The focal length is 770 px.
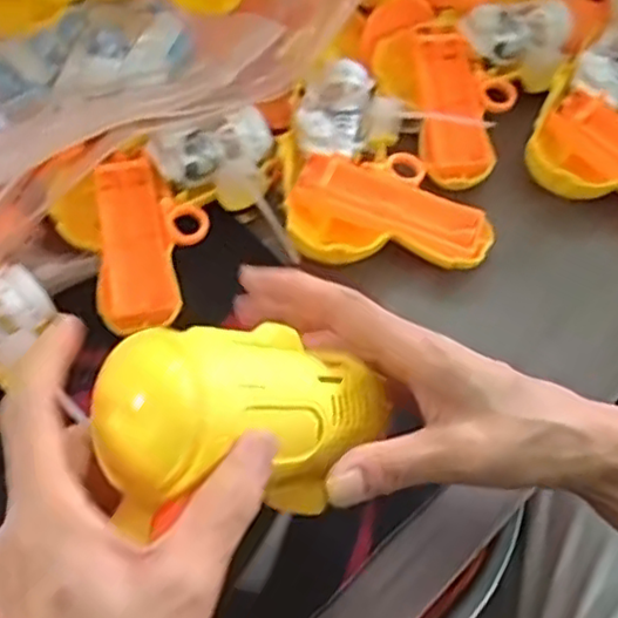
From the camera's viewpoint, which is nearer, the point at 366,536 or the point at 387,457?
the point at 387,457

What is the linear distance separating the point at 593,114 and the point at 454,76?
0.299 ft

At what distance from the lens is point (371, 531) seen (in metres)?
0.37

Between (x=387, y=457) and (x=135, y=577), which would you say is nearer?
(x=135, y=577)

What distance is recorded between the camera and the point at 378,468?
0.946ft

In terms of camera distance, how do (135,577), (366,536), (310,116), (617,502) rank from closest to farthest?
(135,577) → (617,502) → (366,536) → (310,116)

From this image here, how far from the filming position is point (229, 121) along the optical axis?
464mm

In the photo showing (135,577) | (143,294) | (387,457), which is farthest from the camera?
(143,294)

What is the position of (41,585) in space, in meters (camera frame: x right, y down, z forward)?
(-0.078, 0.081, 0.220)

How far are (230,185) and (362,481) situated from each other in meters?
0.23

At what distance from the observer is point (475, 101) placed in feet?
1.65

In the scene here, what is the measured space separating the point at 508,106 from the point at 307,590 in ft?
1.07

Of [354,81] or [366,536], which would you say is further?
[354,81]

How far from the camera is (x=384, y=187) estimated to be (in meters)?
0.46

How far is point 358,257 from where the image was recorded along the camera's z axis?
0.44 meters

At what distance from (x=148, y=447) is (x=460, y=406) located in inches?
4.88

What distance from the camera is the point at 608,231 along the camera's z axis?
1.565ft

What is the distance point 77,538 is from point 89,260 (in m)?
0.25

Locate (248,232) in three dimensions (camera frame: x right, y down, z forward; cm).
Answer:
(-3.7, -4.6, 46.8)

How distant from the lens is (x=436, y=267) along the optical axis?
45.4 cm

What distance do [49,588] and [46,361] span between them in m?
0.08

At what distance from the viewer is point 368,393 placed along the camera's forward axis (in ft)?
1.09

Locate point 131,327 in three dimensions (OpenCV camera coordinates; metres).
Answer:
(-0.097, 0.010, 0.420)
